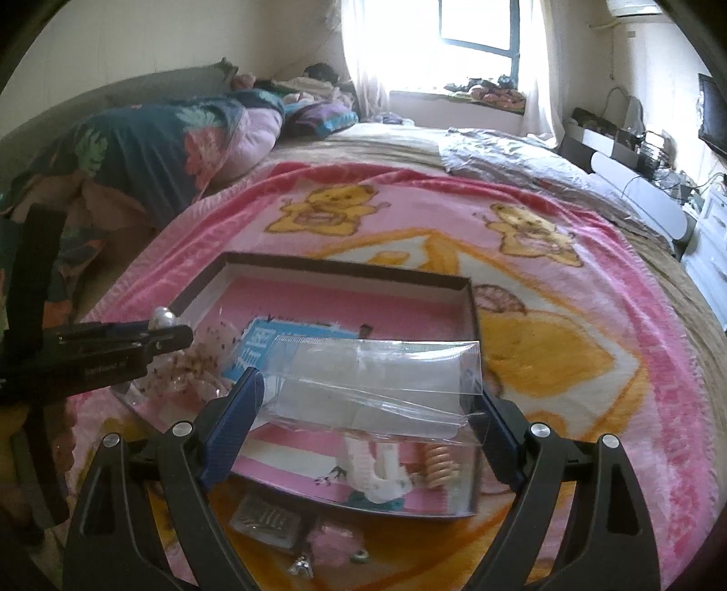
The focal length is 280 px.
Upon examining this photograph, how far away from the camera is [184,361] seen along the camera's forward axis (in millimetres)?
208

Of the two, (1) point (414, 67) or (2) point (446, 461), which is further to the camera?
(1) point (414, 67)

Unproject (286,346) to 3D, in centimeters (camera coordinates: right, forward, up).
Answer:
(-3.4, 12.3, -2.2)

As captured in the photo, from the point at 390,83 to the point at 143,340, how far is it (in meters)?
2.946

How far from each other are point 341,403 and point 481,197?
554mm

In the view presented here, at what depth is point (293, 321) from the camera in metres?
0.281

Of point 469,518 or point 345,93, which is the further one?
point 345,93

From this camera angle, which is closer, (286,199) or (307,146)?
(286,199)

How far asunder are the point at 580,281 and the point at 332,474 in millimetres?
411

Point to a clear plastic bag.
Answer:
(377, 387)

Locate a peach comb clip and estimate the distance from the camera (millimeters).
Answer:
(437, 468), 156 millimeters

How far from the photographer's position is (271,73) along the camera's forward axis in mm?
1868

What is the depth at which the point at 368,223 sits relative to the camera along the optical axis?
441 millimetres

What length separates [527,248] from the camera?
38.7 centimetres

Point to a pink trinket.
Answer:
[330, 543]

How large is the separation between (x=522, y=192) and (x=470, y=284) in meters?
0.436

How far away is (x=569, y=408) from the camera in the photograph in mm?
191

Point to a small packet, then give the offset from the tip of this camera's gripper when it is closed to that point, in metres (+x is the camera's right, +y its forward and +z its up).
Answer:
(268, 521), offset (-0.057, -0.007, -0.099)

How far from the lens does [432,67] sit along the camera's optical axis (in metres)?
1.984

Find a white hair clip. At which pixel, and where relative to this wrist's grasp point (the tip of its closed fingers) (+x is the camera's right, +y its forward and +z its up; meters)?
[373, 473], offset (0.006, 0.018, -0.071)

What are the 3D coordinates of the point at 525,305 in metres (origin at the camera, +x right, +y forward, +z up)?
(0.200, 0.296, -0.008)

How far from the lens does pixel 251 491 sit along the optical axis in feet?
0.451

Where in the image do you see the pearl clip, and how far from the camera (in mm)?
[161,316], 177 mm
